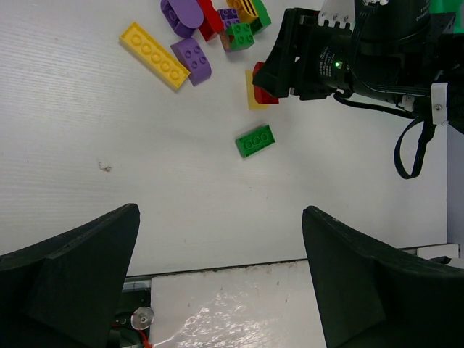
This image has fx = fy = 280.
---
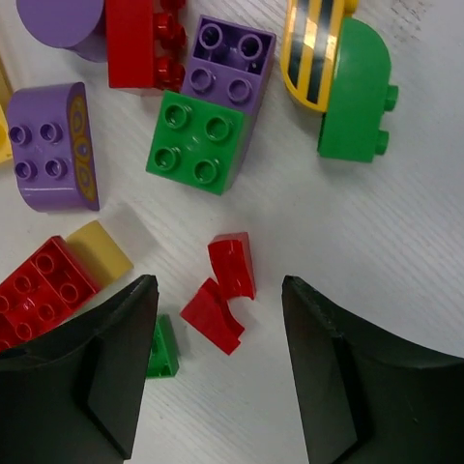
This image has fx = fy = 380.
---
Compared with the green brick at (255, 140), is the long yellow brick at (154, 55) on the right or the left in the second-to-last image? left
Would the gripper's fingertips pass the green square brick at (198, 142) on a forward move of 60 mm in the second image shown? yes
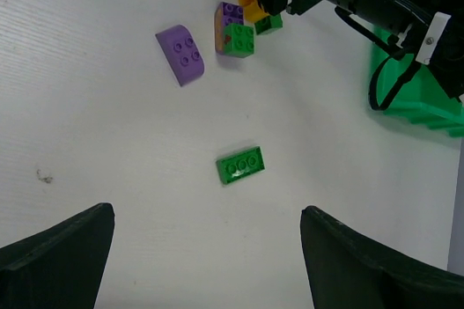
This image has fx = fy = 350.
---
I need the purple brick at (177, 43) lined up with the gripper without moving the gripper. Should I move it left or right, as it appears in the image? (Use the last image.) right
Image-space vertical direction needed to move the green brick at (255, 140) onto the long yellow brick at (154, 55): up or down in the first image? up
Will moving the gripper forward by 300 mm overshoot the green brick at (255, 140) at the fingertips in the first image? yes
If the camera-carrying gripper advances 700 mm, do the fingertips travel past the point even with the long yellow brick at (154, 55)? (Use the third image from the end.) yes
